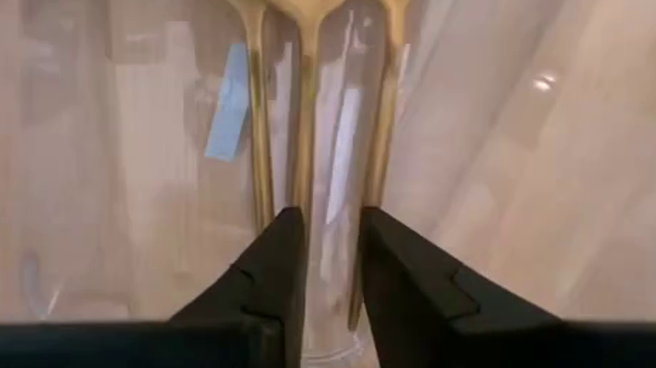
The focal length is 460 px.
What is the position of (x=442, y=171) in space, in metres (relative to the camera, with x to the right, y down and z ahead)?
(0.039, -0.005, 0.164)

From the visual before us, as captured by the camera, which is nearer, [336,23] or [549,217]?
[336,23]

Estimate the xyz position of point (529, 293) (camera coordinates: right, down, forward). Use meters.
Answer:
(0.085, 0.047, 0.205)

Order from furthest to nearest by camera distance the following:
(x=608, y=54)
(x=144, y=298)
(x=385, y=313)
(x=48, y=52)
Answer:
(x=144, y=298), (x=608, y=54), (x=48, y=52), (x=385, y=313)

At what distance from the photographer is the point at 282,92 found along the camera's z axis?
0.453ft

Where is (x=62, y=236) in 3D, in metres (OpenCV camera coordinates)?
(-0.093, 0.018, 0.152)

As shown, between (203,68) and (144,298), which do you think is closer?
(203,68)

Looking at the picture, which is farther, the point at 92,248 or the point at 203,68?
the point at 92,248

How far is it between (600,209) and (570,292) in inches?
1.75

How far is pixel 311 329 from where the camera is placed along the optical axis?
0.194 metres

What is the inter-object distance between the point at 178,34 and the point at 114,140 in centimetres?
4.0

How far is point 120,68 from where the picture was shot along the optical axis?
12.5 cm

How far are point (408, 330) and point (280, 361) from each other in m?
0.023

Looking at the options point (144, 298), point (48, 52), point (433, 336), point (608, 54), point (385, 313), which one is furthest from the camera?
point (144, 298)

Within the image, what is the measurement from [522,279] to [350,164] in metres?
0.098

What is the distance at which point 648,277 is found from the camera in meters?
0.211

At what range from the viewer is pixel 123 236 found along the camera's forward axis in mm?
156

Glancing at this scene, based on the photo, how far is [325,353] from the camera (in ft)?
0.667

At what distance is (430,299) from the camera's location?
67 mm

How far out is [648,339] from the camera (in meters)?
0.038

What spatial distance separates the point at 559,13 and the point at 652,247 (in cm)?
11.7

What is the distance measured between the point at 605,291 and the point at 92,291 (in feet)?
0.703

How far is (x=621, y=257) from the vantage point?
7.91 inches
